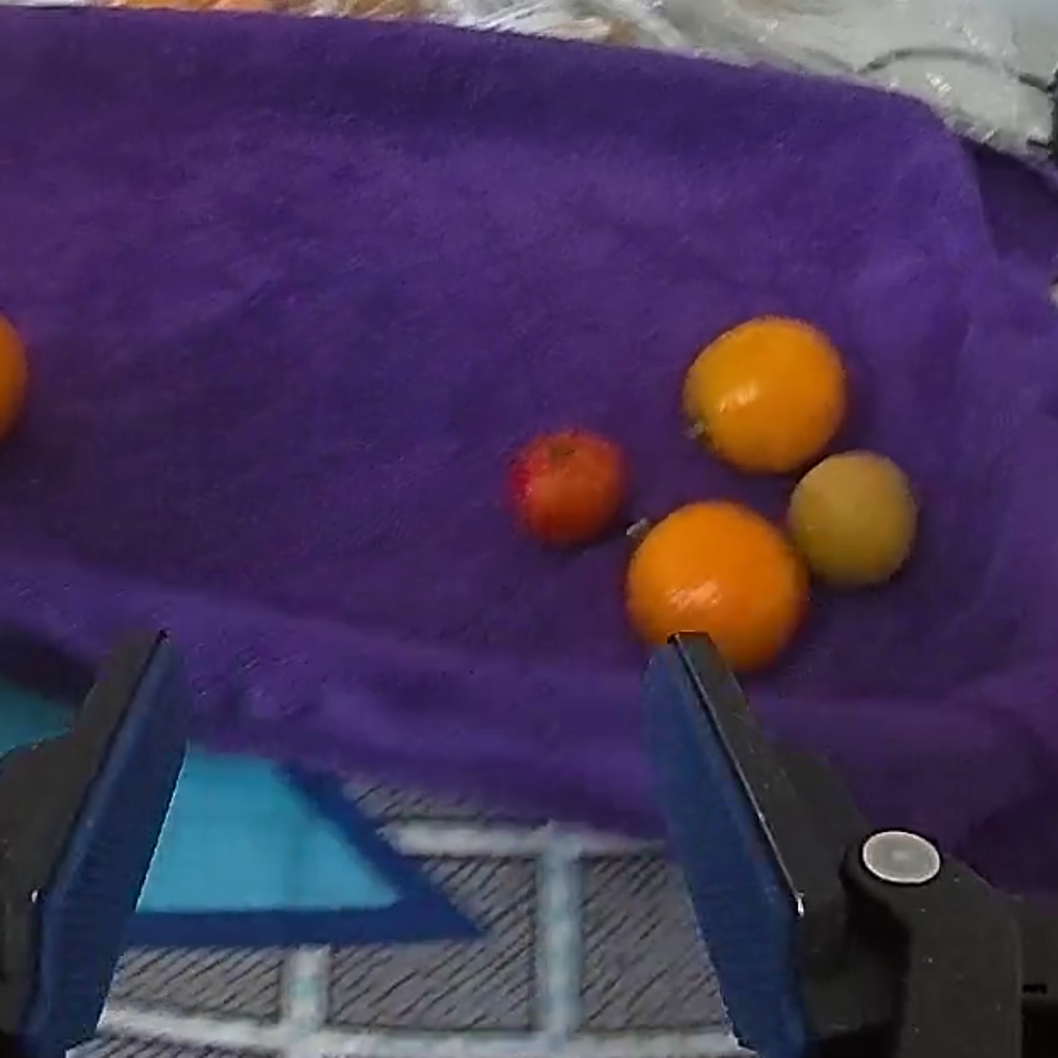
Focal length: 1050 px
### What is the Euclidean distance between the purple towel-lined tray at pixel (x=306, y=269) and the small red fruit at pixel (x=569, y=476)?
103 mm

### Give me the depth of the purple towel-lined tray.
275 mm

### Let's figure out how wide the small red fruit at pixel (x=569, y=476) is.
24 mm

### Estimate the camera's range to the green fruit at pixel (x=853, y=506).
194 mm

